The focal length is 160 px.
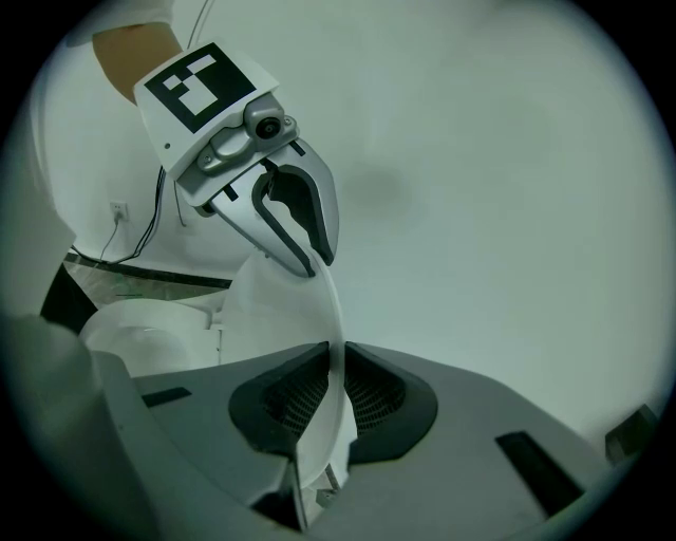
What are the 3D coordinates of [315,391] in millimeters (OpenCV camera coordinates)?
(-15, 77, 84)

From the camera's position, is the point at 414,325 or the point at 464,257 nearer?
the point at 464,257

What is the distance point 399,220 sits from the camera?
1.428ft

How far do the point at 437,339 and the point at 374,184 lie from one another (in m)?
0.52

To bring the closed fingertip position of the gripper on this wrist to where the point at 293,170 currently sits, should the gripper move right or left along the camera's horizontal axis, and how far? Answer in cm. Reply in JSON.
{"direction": "left", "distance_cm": 3.0}

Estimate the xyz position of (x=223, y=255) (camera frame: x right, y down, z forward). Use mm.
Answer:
(-569, -56, 687)

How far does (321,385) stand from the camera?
0.302ft

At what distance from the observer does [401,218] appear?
430 millimetres

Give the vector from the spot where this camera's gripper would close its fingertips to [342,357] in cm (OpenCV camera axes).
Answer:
(1.0, 0.9, -0.7)

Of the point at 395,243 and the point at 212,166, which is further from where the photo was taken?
the point at 395,243

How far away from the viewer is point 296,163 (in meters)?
0.11

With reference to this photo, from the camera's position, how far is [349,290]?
1.851ft

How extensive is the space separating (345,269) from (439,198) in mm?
385

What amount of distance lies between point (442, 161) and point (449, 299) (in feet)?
1.17

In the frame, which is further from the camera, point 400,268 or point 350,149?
point 350,149

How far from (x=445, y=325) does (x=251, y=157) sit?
41.4cm

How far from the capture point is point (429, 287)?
343mm

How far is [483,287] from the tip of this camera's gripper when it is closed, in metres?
0.32

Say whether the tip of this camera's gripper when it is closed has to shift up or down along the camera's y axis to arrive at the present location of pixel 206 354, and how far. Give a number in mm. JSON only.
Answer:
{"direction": "down", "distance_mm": 159}

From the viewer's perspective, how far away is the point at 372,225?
1.704ft

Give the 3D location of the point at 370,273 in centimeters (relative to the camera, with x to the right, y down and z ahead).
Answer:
(9.9, 2.1, 50.0)

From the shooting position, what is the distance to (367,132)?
49.2 cm

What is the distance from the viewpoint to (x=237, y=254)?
2.345 ft

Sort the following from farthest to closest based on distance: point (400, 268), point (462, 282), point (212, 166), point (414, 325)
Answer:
point (400, 268), point (414, 325), point (462, 282), point (212, 166)

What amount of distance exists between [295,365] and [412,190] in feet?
1.61

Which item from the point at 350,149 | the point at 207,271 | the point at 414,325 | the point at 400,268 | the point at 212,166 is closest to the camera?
the point at 212,166

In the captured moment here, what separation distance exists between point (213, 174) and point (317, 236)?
0.09 metres
